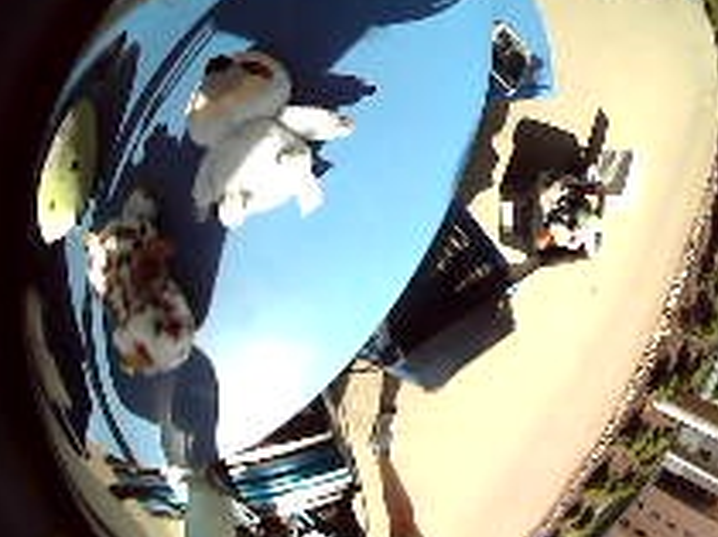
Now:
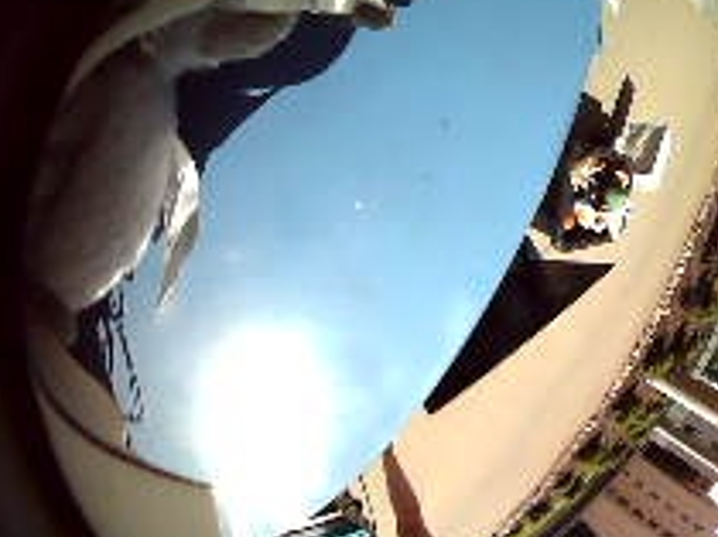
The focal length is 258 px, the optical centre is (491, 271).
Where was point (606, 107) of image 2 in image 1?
[581, 140]
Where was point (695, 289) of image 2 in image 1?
[695, 308]
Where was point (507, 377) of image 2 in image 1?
[503, 397]
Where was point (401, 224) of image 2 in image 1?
[379, 201]
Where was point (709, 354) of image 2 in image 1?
[716, 374]
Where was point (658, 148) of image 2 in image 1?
[627, 171]
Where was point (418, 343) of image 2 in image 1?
[385, 261]
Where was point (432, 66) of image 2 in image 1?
[390, 140]
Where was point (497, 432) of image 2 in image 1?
[496, 455]
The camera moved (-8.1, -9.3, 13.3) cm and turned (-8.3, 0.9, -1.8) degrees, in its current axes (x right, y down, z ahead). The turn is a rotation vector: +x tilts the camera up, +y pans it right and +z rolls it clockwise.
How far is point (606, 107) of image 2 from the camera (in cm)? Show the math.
Match in image 1: (581, 140)
Lens distortion: too large to triangulate
Estimated depth ≈ 130.0 cm
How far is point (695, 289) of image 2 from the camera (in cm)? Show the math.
Match in image 1: (695, 308)
Lens distortion: too large to triangulate
Estimated depth ≈ 433.7 cm
